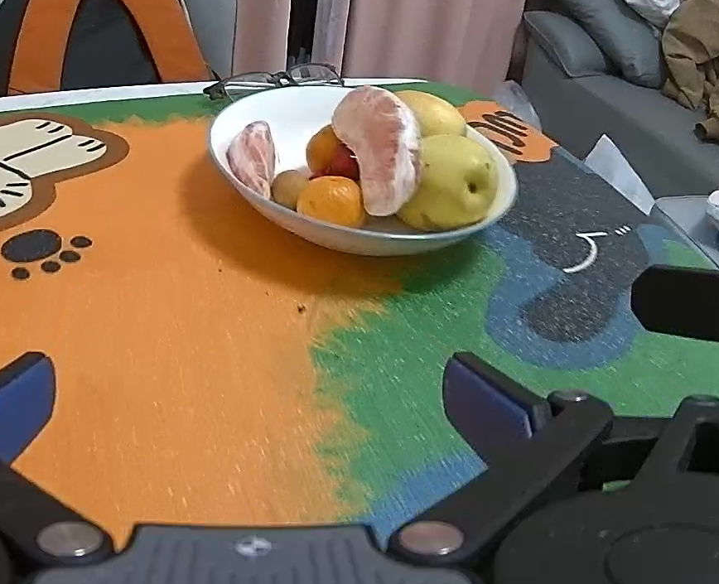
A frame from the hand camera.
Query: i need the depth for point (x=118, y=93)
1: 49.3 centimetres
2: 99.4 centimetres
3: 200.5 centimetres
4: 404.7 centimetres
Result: 1: 49.3 centimetres
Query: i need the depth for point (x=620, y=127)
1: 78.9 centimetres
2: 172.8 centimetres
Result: 2: 172.8 centimetres
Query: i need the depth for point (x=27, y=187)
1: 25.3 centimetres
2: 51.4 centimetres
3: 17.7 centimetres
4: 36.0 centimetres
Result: 4: 36.0 centimetres
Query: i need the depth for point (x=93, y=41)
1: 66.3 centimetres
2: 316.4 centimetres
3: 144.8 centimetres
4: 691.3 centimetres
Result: 1: 66.3 centimetres
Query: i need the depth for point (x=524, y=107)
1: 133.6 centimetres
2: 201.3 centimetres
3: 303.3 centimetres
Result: 2: 201.3 centimetres
